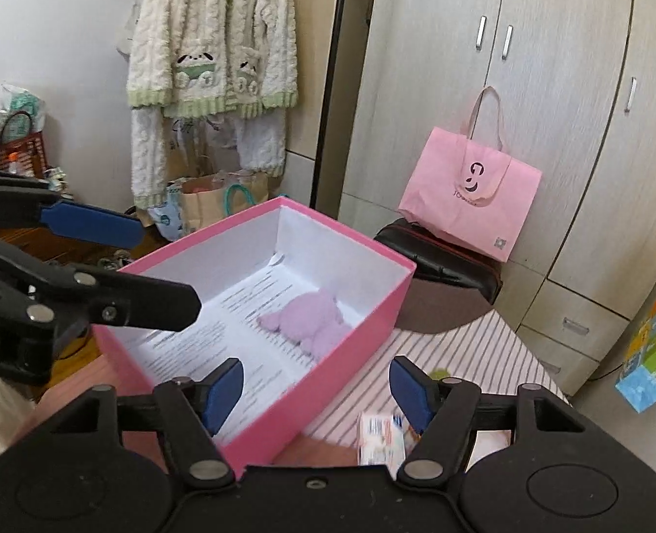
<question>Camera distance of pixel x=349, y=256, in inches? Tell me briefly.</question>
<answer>Along the camera's viewing axis, pixel x=349, y=256 is 17.4 inches out.</answer>
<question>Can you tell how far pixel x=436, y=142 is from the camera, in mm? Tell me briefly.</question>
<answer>Looking through the camera, pixel x=436, y=142 is about 883 millimetres away.</answer>
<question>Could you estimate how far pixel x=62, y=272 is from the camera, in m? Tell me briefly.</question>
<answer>Pixel x=62, y=272 is at a depth of 0.087 metres.</answer>
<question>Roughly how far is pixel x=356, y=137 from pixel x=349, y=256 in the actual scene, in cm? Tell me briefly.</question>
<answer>Measured in 3D, the distance from pixel x=356, y=137 to pixel x=349, y=256 is 72.7 centimetres.</answer>
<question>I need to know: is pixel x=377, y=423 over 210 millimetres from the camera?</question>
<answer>yes</answer>
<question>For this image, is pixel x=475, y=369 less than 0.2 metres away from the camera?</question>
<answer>no</answer>
